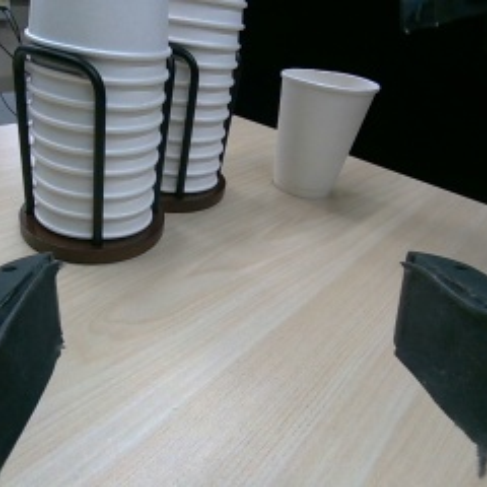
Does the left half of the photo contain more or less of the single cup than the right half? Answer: Less.
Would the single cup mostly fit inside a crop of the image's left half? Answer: No.
